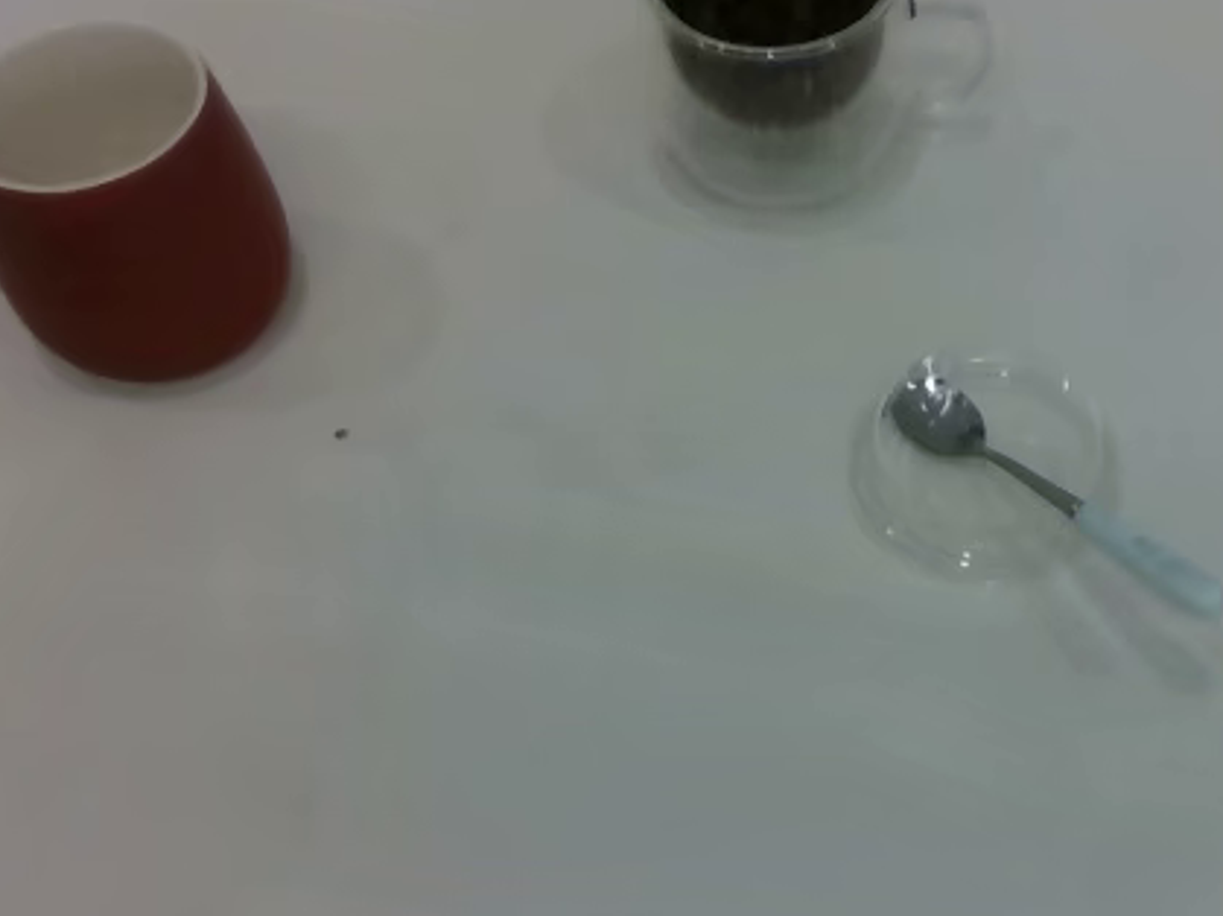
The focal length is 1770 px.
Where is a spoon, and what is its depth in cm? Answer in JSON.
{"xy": [926, 406], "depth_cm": 58.1}
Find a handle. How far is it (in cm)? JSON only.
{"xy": [1142, 555], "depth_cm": 55.3}
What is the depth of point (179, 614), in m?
0.545
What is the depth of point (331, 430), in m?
0.582
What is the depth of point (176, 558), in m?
0.555
